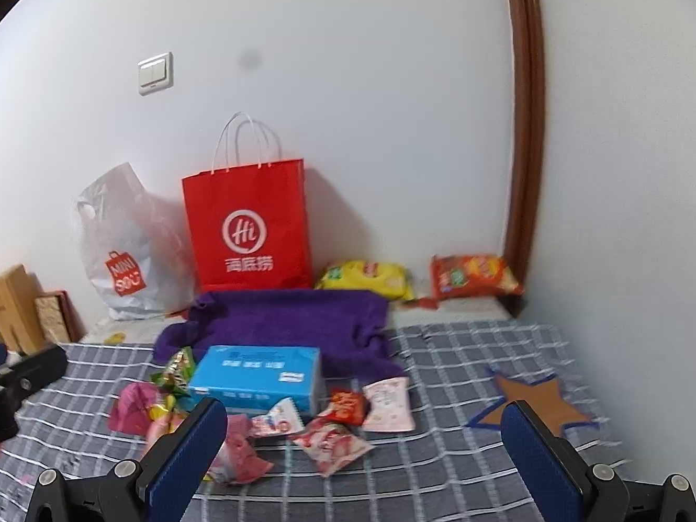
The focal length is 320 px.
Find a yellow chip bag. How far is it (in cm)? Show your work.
Position in the image: (385, 279)
Endpoints: (324, 271), (409, 284)
Size in pixels = √((409 − 324)² + (284 − 271)²) = 86 px
Physical size ≈ 17.0 cm
Distance from the camera = focal length × physical size ÷ size in pixels = 320 × 17.0 ÷ 86 = 63.3 cm
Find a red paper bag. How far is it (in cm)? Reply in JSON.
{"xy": [248, 225], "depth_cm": 54.2}
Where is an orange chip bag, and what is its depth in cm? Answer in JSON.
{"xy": [461, 274], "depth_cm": 64.9}
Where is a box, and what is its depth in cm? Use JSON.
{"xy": [248, 378], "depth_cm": 34.8}
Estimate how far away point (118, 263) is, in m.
0.502
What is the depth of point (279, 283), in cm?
59.8
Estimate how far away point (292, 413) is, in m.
0.330
